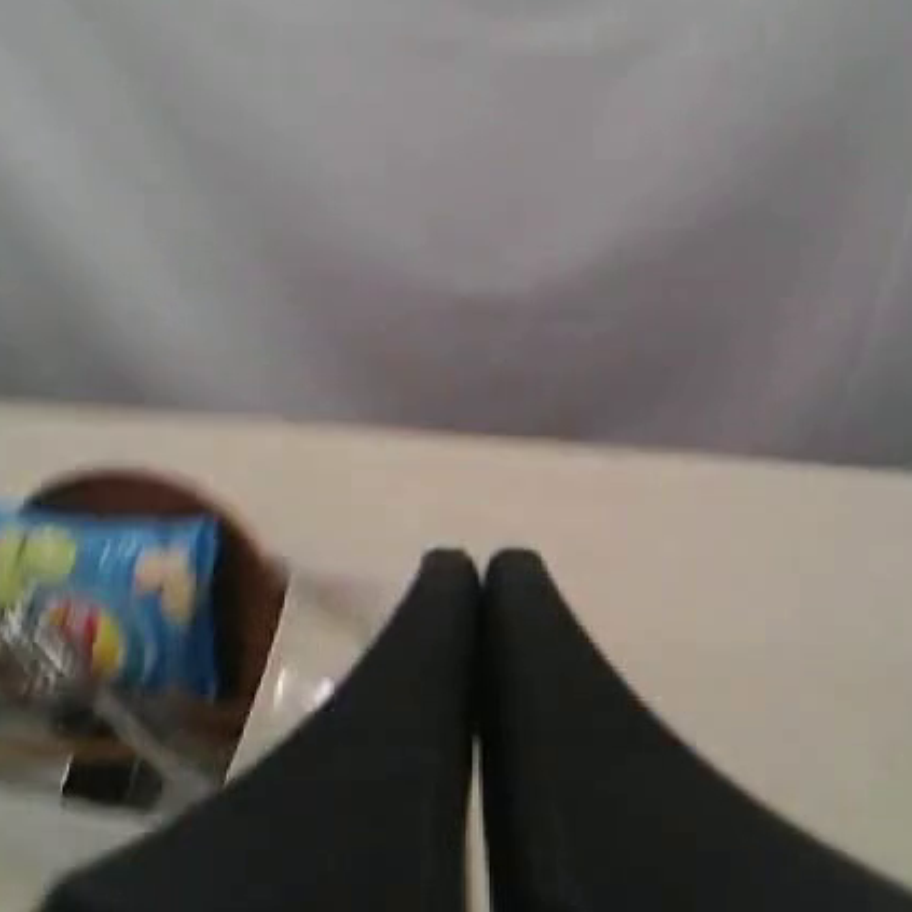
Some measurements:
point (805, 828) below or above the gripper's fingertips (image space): below
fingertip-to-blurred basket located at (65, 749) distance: 41 centimeters
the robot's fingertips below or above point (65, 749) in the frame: above
